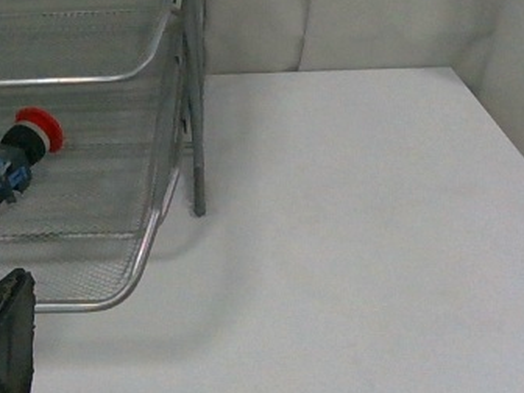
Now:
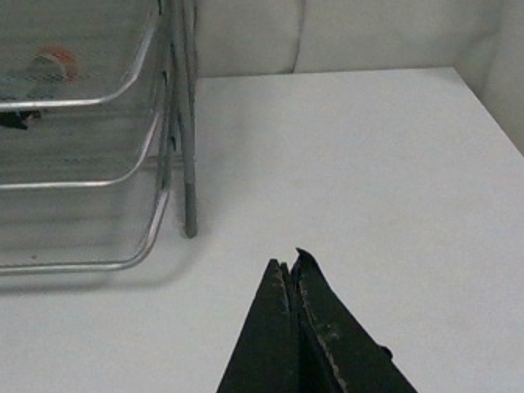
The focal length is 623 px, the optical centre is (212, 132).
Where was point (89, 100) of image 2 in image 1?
[109, 77]
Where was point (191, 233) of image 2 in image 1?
[199, 212]
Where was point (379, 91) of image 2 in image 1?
[380, 87]
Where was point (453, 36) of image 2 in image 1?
[450, 36]
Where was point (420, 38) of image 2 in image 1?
[419, 37]
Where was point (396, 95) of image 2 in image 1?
[396, 91]
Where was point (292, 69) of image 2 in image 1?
[297, 67]
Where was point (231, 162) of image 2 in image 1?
[238, 150]
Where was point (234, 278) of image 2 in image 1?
[240, 251]
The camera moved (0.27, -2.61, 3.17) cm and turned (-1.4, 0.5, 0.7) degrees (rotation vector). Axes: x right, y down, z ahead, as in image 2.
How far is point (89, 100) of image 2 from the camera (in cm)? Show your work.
Same point in image 1: (109, 77)
Lens distortion: small
Corrected for the turn = (109, 77) rotated by (1.4, -0.5, -0.7) degrees = (102, 63)
Shift in y = 63 − 100 = -37 px
Pixels from centre = 63 − 132 = -69 px
Depth = (focal length × move down − pixels from centre × move ahead) / shift = (623 × (-2.61) − (-69) × 3.17) / (-37) = (-1626.03 − (-218.73)) / (-37) = -1407.3 / (-37) = 38.0 cm
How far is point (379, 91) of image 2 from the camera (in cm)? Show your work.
Same point in image 1: (380, 87)
Lens distortion: small
Corrected for the turn = (380, 87) rotated by (1.4, -0.5, -0.7) degrees = (374, 70)
Shift in y = 70 − 91 = -21 px
Pixels from centre = 70 − 132 = -62 px
Depth = (focal length × move down − pixels from centre × move ahead) / shift = (623 × (-2.61) − (-62) × 3.17) / (-21) = (-1626.03 − (-196.54)) / (-21) = -1429.49 / (-21) = 68.1 cm
